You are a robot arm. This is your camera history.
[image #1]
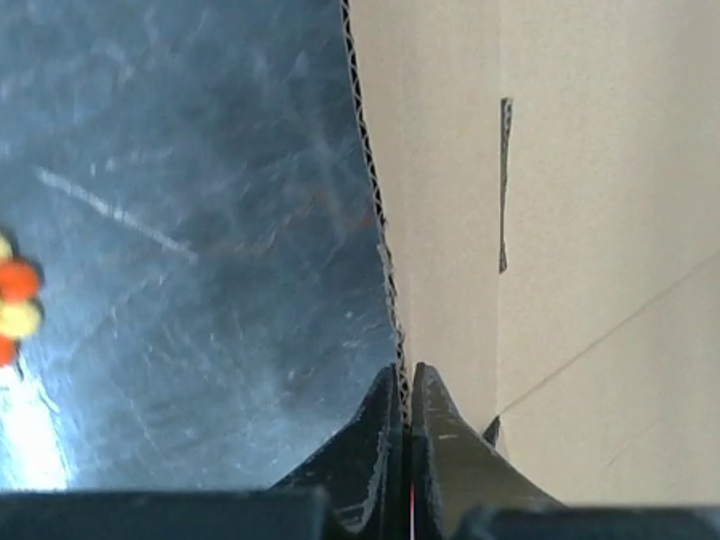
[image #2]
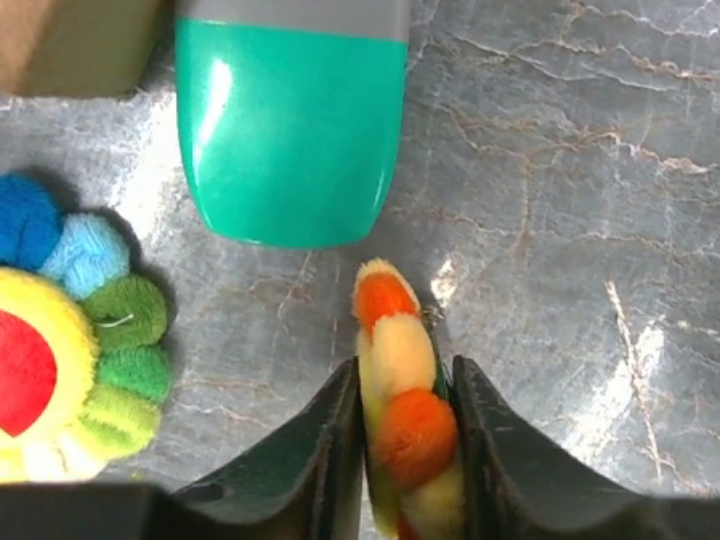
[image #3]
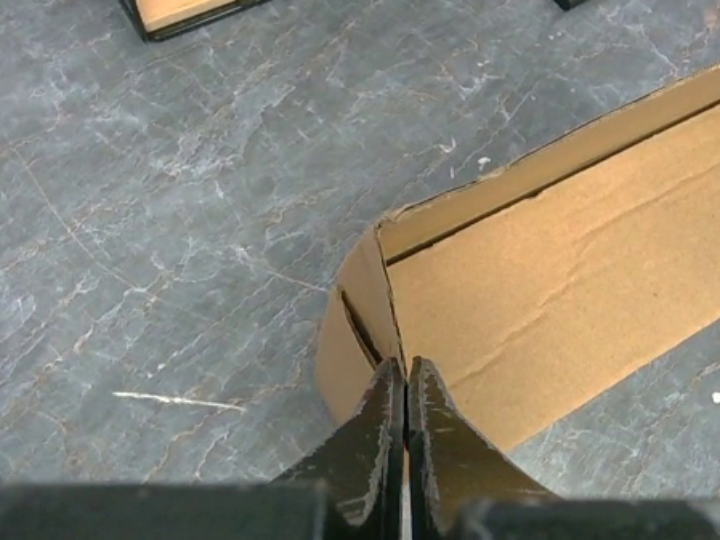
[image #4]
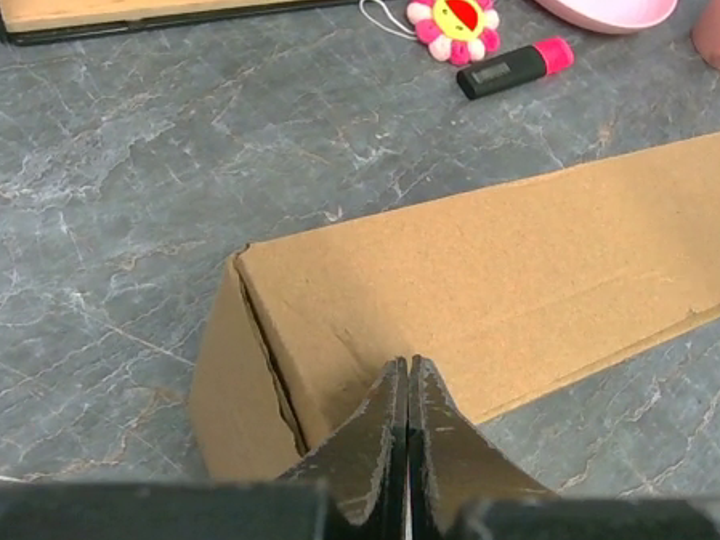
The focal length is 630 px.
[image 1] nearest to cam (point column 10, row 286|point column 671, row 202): Point column 10, row 286
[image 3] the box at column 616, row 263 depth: 18.9 cm
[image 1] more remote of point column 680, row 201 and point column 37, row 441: Point column 680, row 201
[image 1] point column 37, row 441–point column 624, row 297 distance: 28.2 cm
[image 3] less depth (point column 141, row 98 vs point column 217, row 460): Point column 217, row 460
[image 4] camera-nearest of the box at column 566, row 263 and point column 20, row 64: The box at column 566, row 263
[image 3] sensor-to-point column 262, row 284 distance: 36.0 cm
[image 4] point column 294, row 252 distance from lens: 16.5 cm
